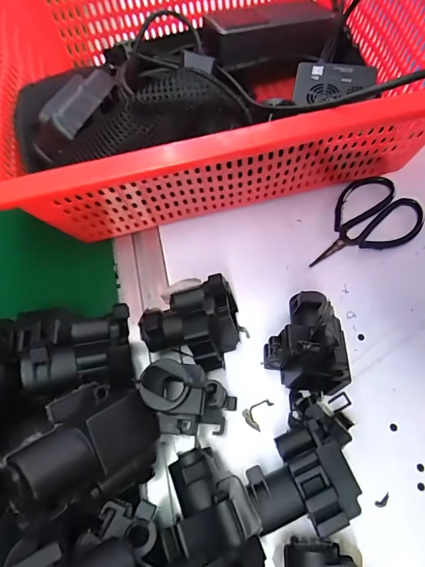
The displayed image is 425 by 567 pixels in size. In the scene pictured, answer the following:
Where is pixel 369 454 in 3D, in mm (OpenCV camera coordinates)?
(111, 121, 254)

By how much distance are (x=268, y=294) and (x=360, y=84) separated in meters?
0.202

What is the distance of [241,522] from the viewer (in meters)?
0.199

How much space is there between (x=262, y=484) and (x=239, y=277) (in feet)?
0.535

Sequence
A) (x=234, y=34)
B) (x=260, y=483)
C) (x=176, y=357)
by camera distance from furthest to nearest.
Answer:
1. (x=234, y=34)
2. (x=176, y=357)
3. (x=260, y=483)

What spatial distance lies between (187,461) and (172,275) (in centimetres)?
15.5

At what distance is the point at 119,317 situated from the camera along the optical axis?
27.1 centimetres

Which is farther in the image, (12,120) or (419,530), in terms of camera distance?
(12,120)

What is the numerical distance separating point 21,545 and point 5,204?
0.186 m

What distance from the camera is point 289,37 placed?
0.367 meters

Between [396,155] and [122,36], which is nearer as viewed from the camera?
[396,155]

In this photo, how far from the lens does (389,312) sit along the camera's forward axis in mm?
297

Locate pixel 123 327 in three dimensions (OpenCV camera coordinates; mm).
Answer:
(-62, 32, 277)

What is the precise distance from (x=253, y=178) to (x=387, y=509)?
255mm

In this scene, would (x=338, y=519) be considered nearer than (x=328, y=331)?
Yes

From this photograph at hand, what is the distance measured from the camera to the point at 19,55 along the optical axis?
0.376m

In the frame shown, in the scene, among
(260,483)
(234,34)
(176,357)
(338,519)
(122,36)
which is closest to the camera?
(338,519)

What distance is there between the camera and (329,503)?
0.202 m

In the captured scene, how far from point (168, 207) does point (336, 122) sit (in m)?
0.151

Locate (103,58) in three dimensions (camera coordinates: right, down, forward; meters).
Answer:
(-0.117, -0.248, 0.436)

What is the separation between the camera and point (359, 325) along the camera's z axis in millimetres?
295

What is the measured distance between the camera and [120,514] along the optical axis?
0.701 feet

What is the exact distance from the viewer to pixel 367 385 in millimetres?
273
